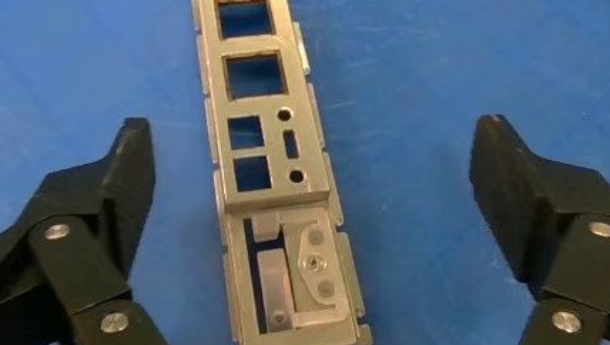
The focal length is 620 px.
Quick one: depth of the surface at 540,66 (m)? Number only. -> 0.211
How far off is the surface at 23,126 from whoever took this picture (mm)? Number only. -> 185
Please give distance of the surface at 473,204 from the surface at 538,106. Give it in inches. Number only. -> 1.7
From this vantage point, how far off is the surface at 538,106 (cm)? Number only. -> 20.3
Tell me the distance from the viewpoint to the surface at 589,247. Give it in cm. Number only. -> 10.9
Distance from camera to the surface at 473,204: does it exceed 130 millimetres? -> Yep
